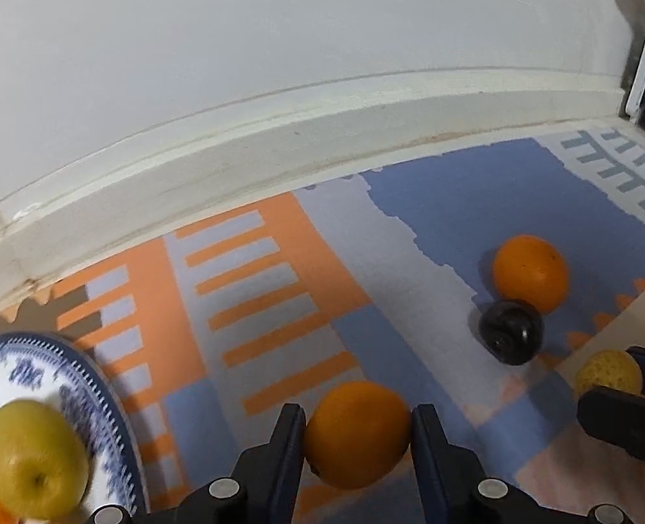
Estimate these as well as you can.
Query: distance from camera to point <588, 129>?
Result: 0.359 meters
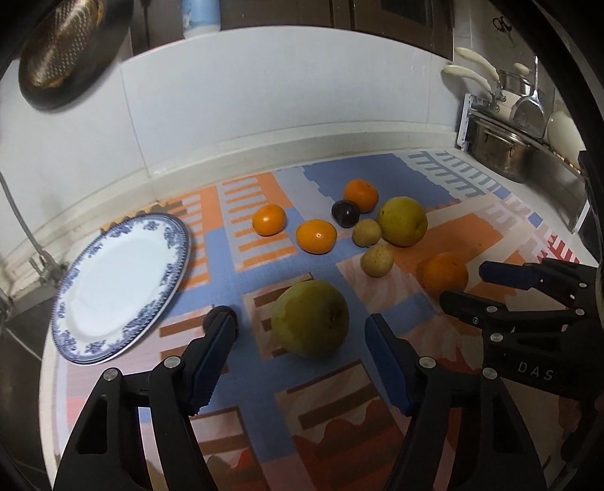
Query: distance from camera to point <292, 69>?
Result: 0.275 meters
